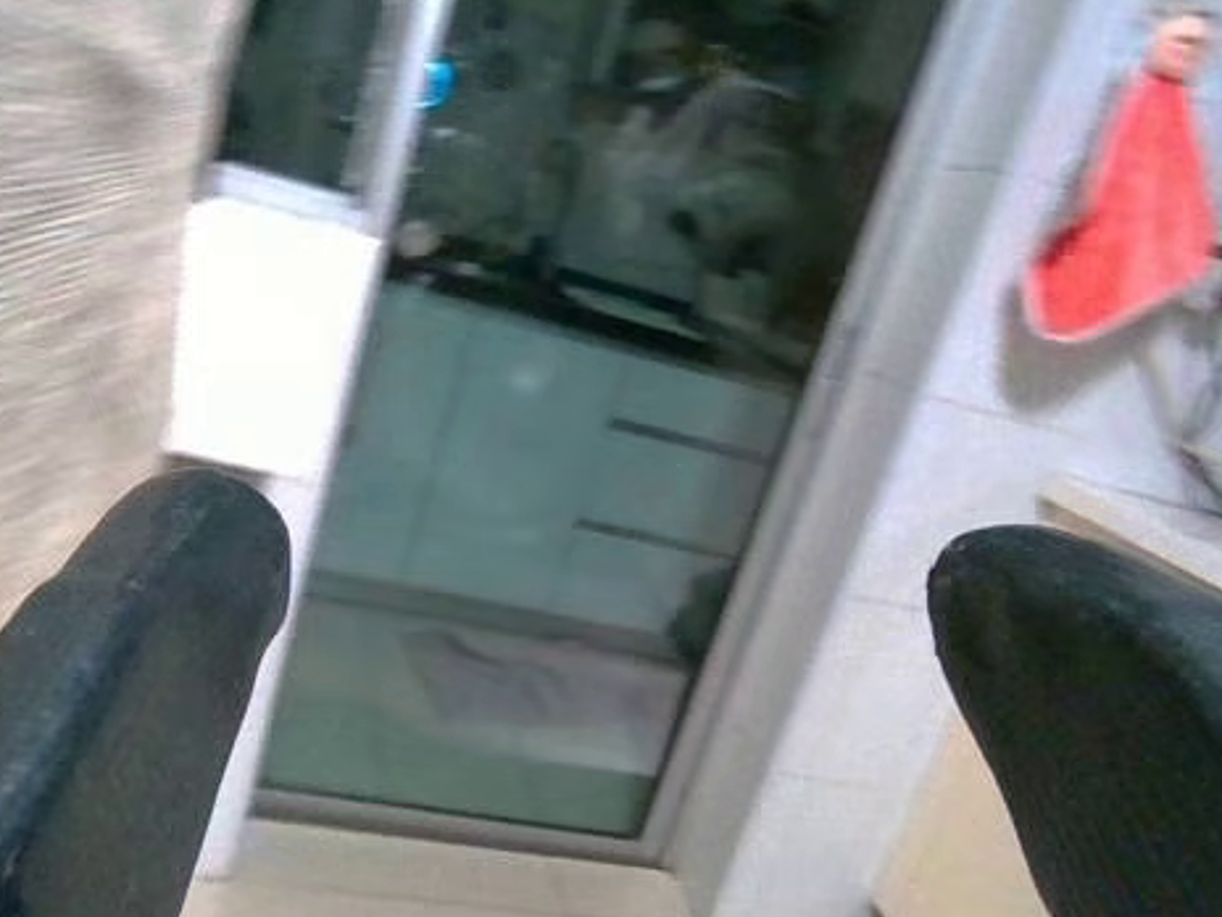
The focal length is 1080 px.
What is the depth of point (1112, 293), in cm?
108.0
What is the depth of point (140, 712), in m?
0.07
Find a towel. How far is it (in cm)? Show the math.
Location: (1136, 243)
Endpoints: (1086, 195), (1210, 261)
Size in the image = sqrt((1210 - 1086)**2 + (261 - 195)**2) = 140 px
True size ~ 13.7 cm
Depth = focal length * true size / size in the image = 1080 * 13.7 / 140 = 105.7 cm
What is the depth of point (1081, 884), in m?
0.08
